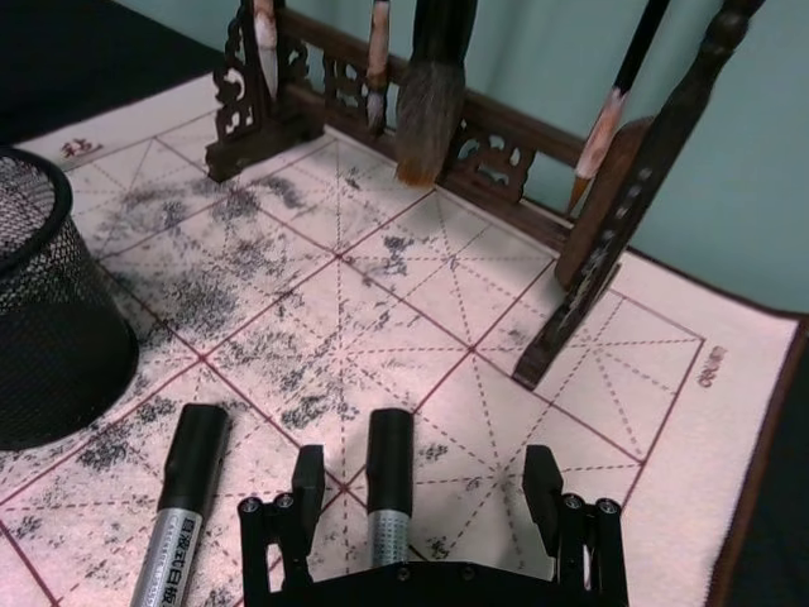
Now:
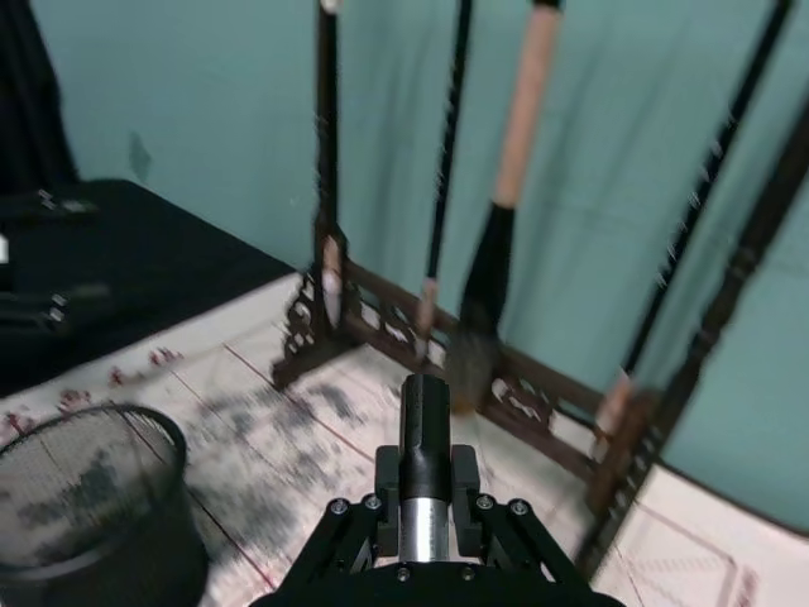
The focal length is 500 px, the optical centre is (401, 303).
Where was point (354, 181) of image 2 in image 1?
out of view
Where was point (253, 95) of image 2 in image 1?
out of view
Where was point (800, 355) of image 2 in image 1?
out of view
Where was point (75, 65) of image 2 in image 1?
out of view
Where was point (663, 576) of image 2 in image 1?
[631, 352]
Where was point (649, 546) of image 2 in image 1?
[619, 327]
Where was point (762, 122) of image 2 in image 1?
out of view
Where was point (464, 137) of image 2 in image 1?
out of view
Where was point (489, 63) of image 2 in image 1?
out of view
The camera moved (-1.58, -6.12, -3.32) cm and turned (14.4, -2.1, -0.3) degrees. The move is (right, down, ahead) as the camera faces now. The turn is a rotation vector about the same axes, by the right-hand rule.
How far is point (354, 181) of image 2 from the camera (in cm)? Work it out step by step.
Same point in image 1: out of view, so can't triangulate
Depth ≈ 46.0 cm
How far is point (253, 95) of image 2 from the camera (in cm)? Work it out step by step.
Same point in image 1: out of view, so can't triangulate
Depth ≈ 49.1 cm
